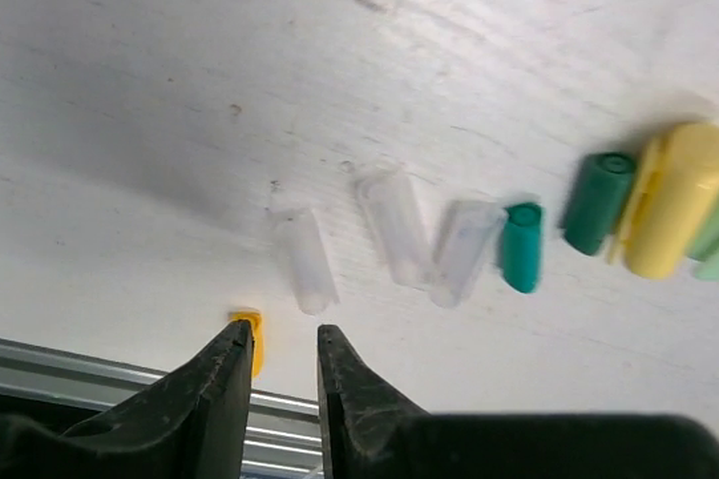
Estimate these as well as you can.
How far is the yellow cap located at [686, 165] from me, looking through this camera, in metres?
0.126 metres.

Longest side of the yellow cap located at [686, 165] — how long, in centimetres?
4.3 centimetres.

